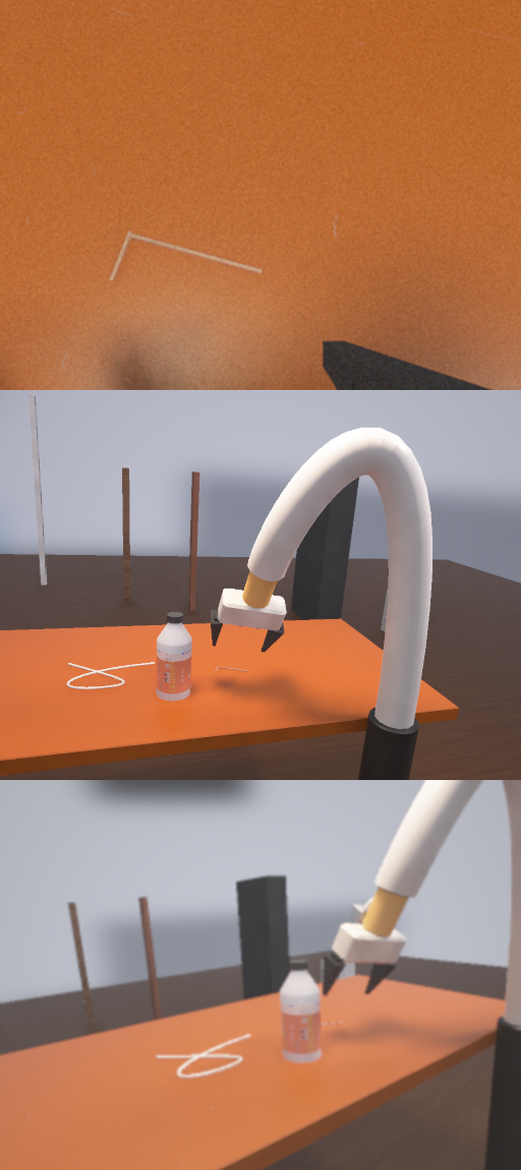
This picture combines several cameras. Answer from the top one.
Q: What two moves in the plane at right angles to the fingers would put the TCP in line with the hex key? Reply in plain English.
A: The in-plane displacement between the gripper axis and the hex key amounts to 1 mm to the right and 17 mm up.
Q: Estimate how much forward motion is left before the fingertips draw level with the hex key. Reply in plain English.
A: The forward offset of the hex key from the gripper's fingertips along the tool axis is 91 mm.
